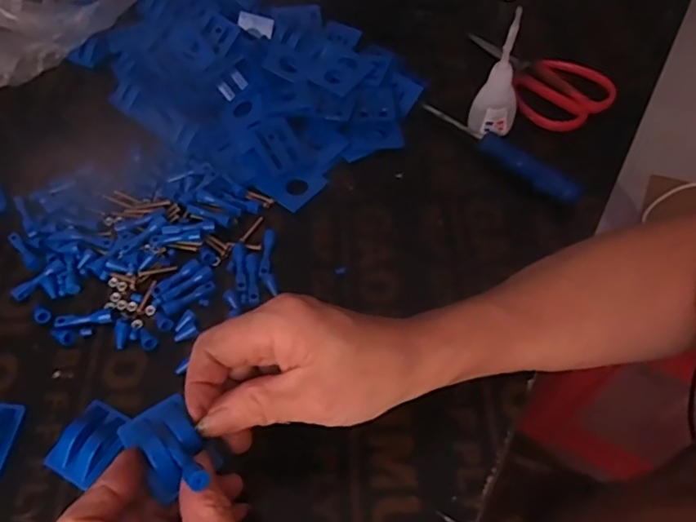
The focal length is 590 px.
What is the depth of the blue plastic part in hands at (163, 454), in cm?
27.5
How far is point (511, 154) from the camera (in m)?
0.443
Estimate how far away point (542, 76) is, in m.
0.499
